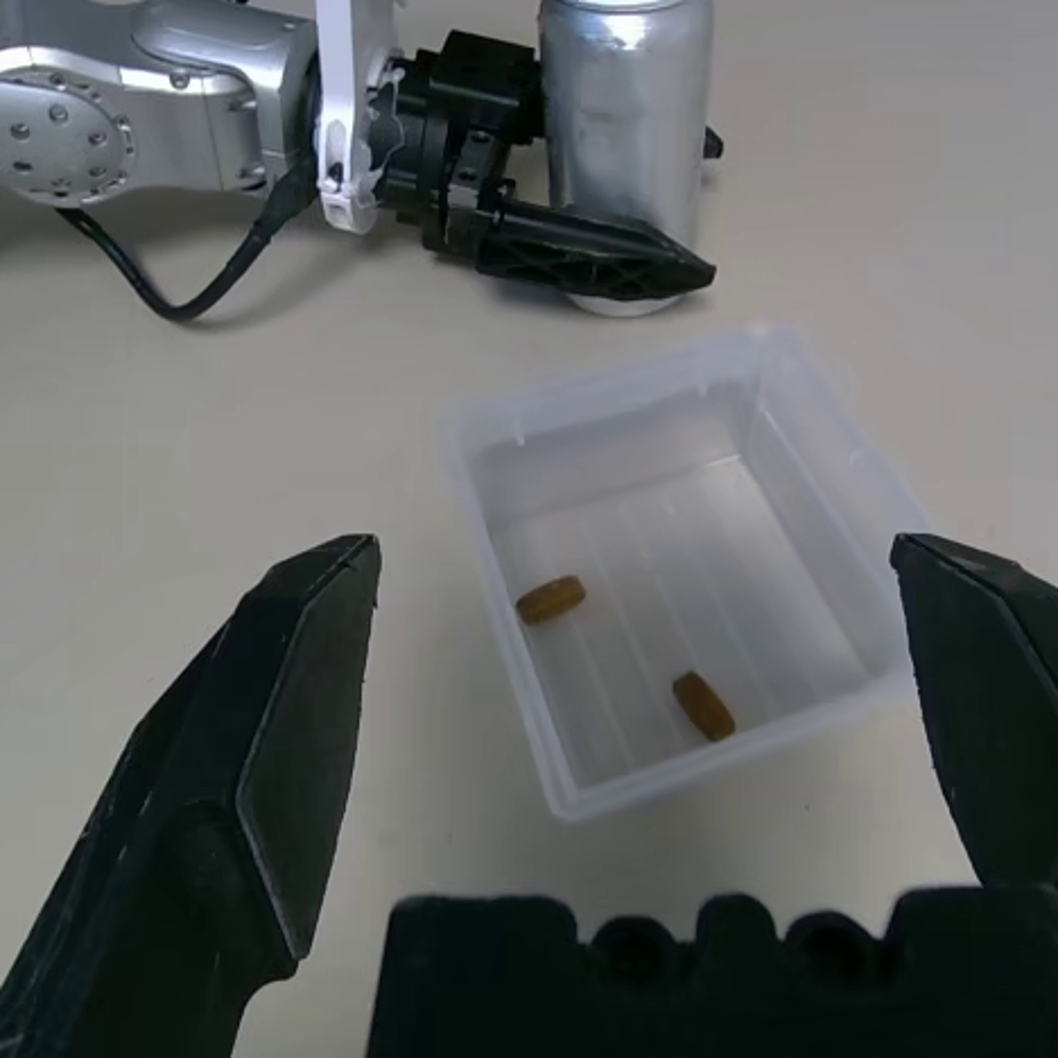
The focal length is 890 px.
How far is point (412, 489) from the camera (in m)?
0.269
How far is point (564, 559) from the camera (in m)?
0.248
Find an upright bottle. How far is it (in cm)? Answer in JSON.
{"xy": [625, 98], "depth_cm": 26.0}
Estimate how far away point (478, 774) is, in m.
0.214
